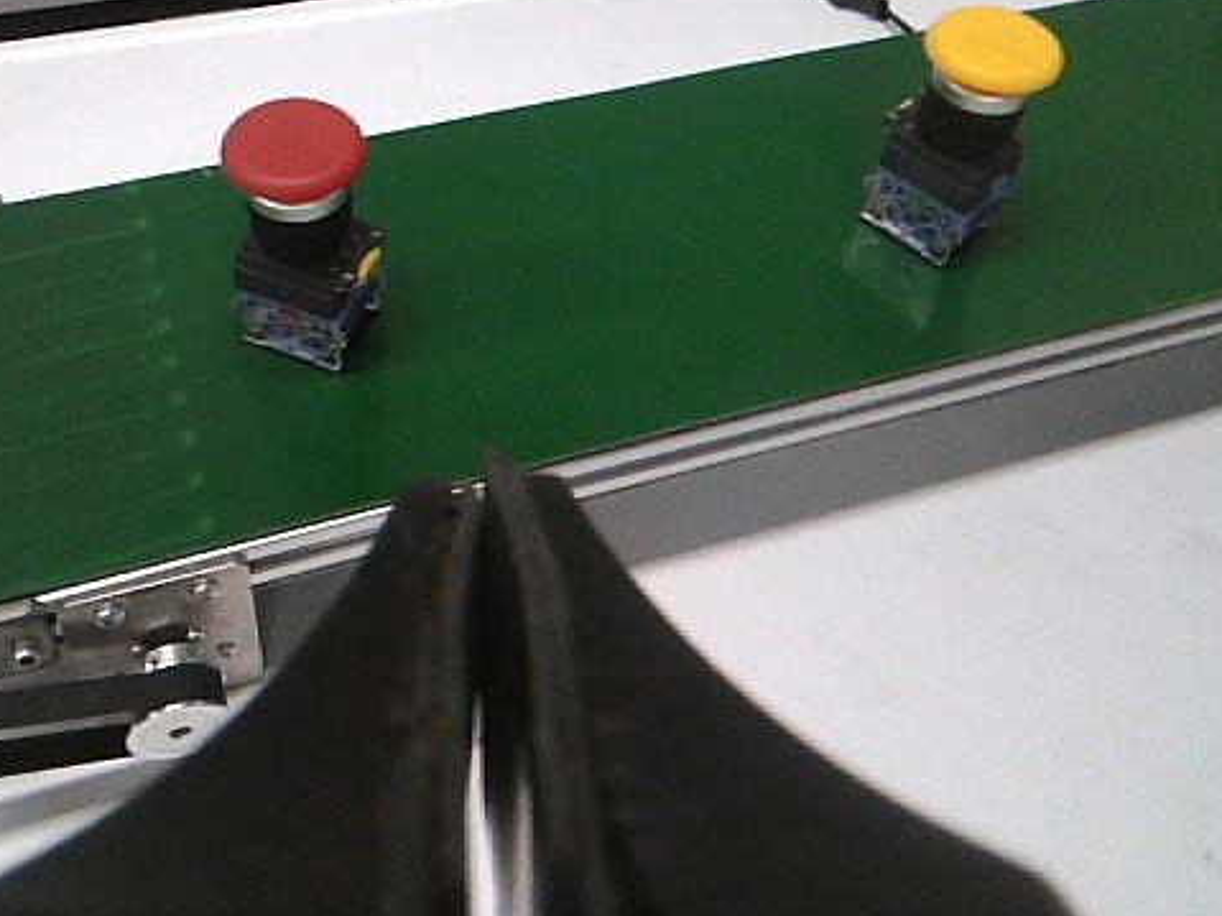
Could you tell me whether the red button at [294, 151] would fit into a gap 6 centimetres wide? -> Yes.
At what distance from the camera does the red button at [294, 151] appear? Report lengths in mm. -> About 320 millimetres.
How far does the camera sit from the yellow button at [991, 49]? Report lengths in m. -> About 0.362 metres.
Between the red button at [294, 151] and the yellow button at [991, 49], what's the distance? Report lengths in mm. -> About 202 millimetres.
